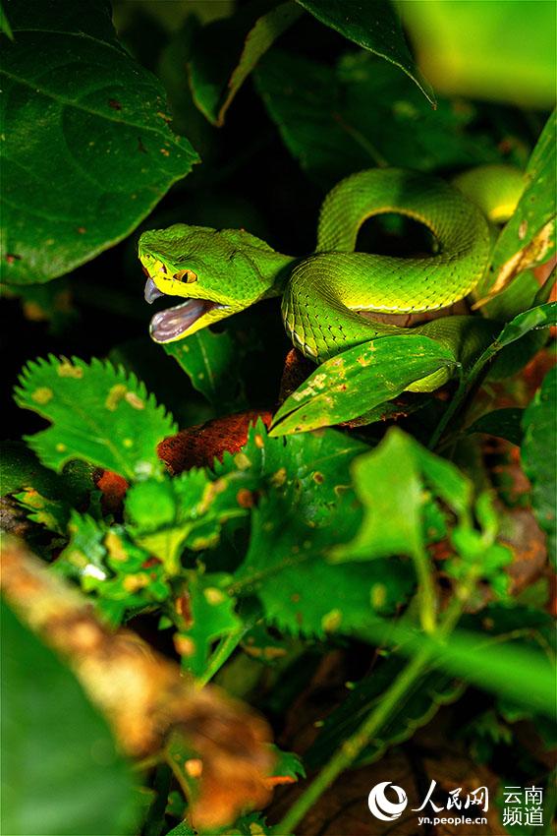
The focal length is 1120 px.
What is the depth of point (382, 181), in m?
0.374
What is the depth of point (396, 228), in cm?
40.9
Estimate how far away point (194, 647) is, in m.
0.222
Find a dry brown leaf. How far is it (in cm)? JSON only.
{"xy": [208, 441], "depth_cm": 29.9}
